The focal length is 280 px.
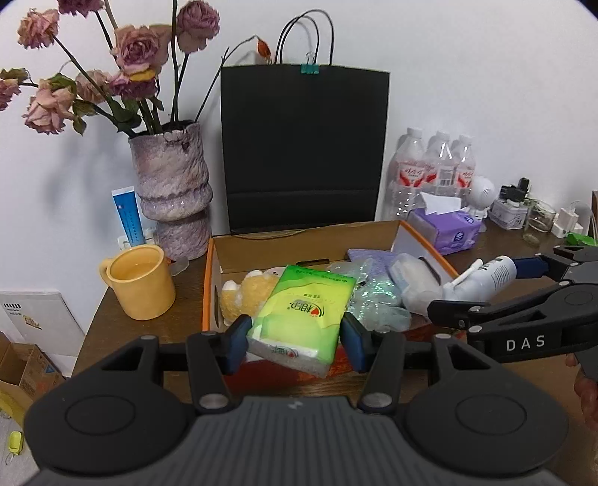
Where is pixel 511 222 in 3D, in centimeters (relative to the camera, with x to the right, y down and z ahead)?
(59.1, -7.9, 60.0)

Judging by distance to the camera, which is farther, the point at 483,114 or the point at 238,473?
the point at 483,114

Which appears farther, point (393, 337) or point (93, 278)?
point (93, 278)

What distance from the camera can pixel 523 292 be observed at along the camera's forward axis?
404 millimetres

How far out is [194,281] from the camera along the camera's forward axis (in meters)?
0.445

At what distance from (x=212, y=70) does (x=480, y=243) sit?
668 millimetres

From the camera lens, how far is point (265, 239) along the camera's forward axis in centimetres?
43.6

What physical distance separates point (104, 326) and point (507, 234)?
909 millimetres

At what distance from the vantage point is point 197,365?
0.077 m

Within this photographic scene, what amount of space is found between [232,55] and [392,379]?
1.703 feet

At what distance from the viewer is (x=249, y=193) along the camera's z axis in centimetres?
42.8

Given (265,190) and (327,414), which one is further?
(265,190)

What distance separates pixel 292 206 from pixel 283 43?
30.1cm

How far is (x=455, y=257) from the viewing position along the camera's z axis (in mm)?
503

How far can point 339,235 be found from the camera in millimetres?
461

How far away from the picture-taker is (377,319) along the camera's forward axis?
320 millimetres

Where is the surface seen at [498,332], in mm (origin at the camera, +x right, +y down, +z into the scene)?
(94, 38, 101)

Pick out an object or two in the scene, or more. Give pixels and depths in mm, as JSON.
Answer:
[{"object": "yellow mug", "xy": [138, 284], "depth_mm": 332}, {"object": "green tissue pack", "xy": [305, 312], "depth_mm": 149}, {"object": "bottle", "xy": [482, 277], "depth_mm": 179}, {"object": "open cardboard box", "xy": [299, 239], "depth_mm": 450}, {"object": "black paper bag", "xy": [303, 150], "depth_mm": 403}]
